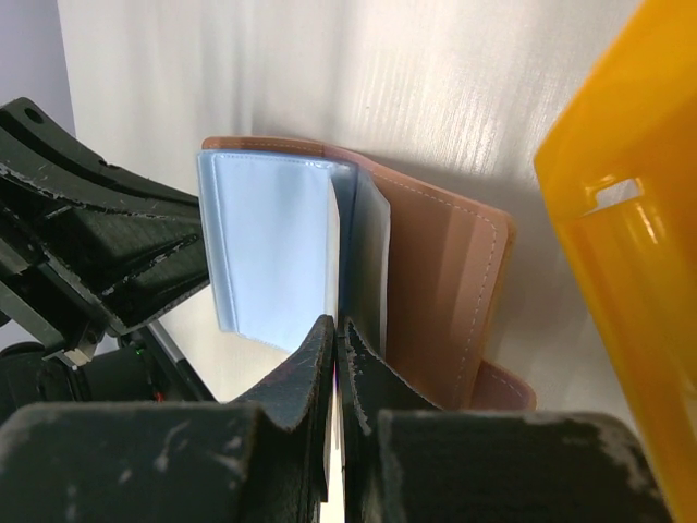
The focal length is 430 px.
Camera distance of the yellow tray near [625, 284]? ~2.8 in
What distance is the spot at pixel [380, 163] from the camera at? ~6.1 in
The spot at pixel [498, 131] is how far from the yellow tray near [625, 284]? ~2.5 in
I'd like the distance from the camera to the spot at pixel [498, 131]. ~4.7 in
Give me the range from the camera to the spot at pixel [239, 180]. ~6.9 in
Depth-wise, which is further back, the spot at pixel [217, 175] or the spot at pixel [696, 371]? The spot at pixel [217, 175]
